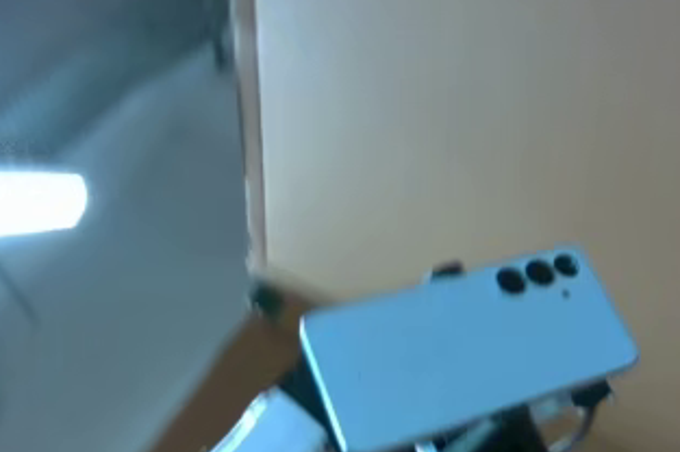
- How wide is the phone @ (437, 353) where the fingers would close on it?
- 6.8 centimetres
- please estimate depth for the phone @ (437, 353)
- It's about 31.3 centimetres away.
